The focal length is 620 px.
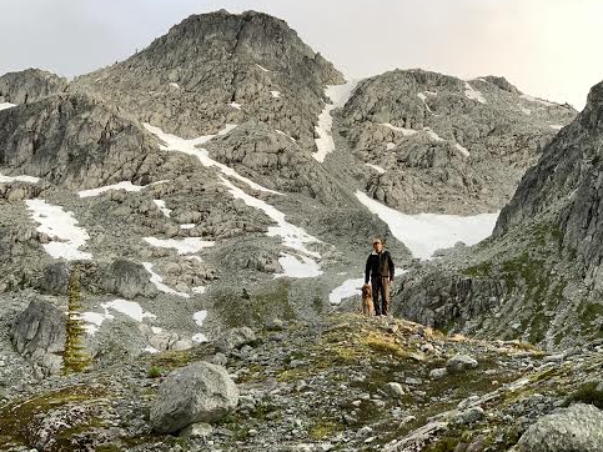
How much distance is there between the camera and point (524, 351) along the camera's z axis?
29961mm

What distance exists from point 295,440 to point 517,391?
6.84m

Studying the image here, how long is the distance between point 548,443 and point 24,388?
22.8 meters

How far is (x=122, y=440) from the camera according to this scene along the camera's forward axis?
18926 millimetres

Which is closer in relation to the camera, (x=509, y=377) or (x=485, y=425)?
(x=485, y=425)

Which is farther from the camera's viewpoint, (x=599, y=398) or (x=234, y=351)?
(x=234, y=351)

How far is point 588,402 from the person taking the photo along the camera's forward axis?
1430 centimetres

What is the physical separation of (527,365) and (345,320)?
10.7 m

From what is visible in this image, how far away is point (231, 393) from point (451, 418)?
8.31 metres

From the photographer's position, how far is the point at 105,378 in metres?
26.0

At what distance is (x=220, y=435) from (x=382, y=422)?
5356mm

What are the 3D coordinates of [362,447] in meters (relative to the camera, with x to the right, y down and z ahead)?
(1.75, 6.41, 17.63)

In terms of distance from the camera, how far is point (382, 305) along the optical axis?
3631cm

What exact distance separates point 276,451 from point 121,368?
1253 cm

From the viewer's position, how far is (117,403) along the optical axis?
21.7 metres

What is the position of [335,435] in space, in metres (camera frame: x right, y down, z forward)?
(1.07, 6.73, 19.59)

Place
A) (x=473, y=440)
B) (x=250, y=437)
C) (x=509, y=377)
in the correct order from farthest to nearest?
(x=509, y=377), (x=250, y=437), (x=473, y=440)

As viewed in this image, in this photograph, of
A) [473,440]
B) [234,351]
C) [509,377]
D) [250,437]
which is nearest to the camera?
[473,440]

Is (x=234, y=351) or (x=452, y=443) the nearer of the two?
(x=452, y=443)

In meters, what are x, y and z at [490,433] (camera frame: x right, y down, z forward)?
(4.14, 4.60, 13.69)

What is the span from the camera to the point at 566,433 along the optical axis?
10258 millimetres

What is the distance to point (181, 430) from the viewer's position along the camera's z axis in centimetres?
1973

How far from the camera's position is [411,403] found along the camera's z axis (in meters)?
23.0
